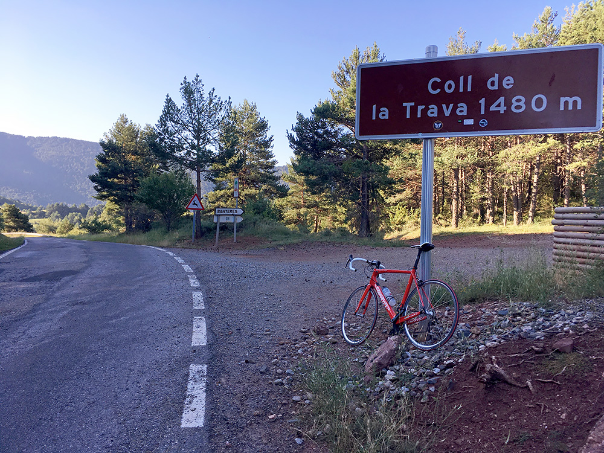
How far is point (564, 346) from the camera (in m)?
2.758
